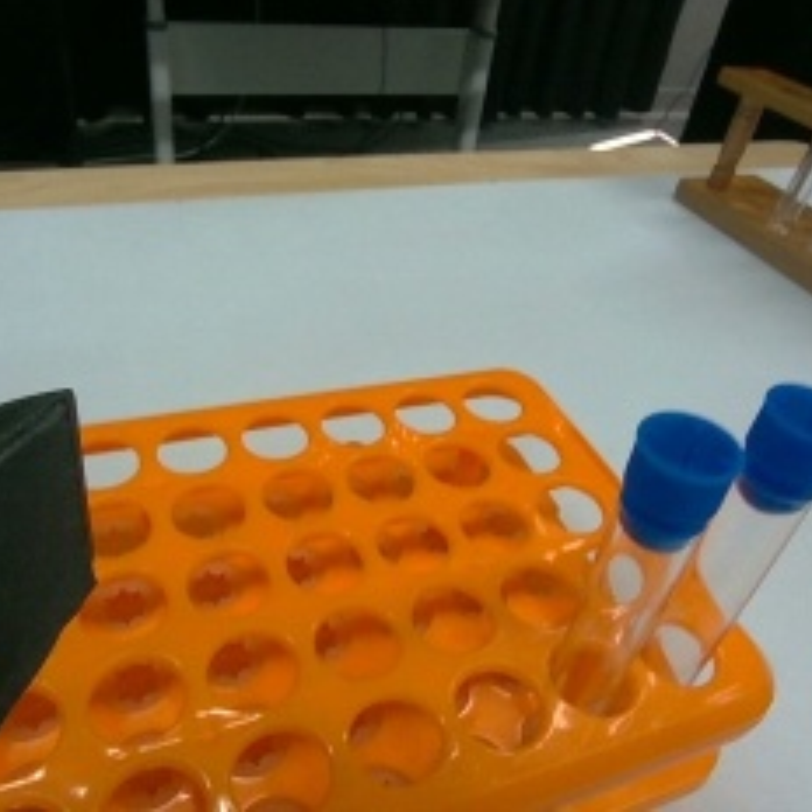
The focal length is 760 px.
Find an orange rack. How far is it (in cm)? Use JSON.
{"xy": [344, 533], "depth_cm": 18.3}
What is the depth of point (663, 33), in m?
2.537
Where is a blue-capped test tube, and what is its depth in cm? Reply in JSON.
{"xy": [687, 453], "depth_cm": 12.1}
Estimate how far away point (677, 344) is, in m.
0.365
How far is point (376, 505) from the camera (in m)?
0.192
